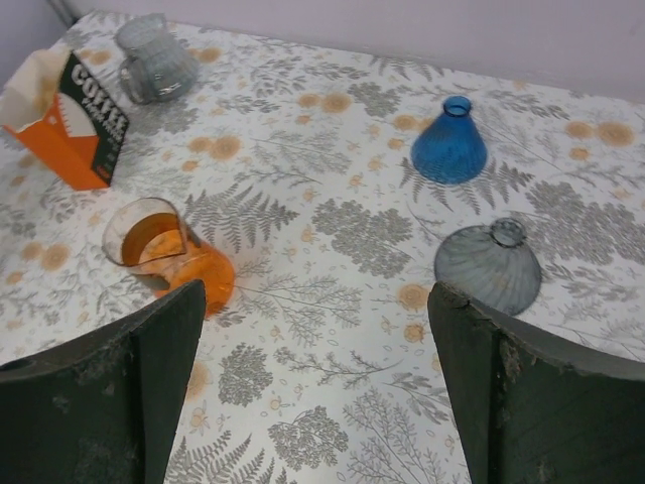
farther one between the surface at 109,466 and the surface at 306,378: the surface at 306,378
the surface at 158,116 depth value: 61.3cm
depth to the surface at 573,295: 39.6cm
